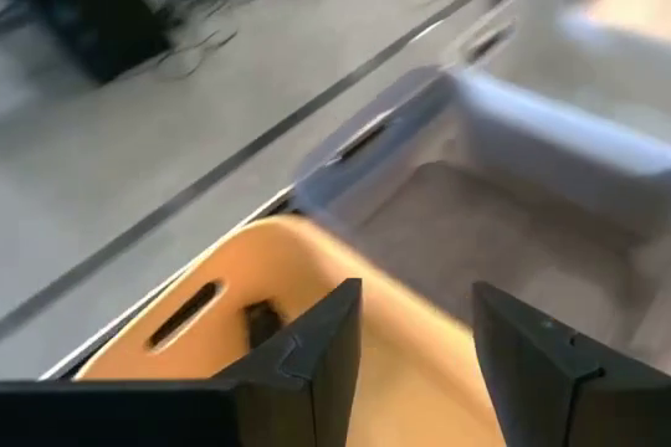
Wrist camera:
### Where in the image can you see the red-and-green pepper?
red-and-green pepper not visible

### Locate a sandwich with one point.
not found

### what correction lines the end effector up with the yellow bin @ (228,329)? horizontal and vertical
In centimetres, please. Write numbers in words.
left: ten centimetres and down: eight centimetres

